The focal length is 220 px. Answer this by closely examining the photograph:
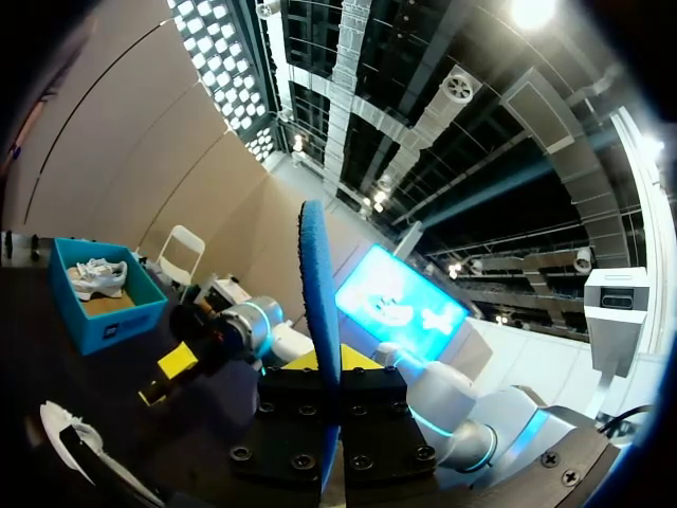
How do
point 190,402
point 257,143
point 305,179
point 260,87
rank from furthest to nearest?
point 305,179, point 257,143, point 260,87, point 190,402

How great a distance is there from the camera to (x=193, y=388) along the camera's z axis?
0.507 m

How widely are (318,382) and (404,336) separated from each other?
182.2 centimetres

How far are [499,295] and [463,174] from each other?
479.0 centimetres

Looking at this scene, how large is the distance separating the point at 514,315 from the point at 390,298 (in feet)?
27.645

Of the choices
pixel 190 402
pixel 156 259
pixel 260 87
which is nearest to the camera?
pixel 190 402

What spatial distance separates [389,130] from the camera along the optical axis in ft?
13.915

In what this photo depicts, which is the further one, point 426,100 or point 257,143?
point 257,143

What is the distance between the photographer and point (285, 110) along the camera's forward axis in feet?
18.730

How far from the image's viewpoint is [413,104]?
3499 mm

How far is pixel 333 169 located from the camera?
7227mm

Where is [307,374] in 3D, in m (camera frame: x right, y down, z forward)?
(-0.012, 0.047, 0.083)

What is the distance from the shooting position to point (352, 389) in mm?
73

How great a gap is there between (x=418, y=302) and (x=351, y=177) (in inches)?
267.66

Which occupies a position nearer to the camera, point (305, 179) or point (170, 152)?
point (170, 152)

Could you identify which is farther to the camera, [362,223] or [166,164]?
[362,223]

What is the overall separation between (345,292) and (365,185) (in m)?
6.328

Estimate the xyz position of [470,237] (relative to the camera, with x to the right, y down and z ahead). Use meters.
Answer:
(4.196, -0.679, 6.114)

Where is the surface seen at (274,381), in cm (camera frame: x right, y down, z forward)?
(-2.4, 4.8, 7.6)

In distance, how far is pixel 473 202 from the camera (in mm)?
4448

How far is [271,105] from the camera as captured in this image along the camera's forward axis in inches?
224.06

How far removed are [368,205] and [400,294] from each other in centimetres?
668.3

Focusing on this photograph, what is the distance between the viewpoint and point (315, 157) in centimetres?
766.4
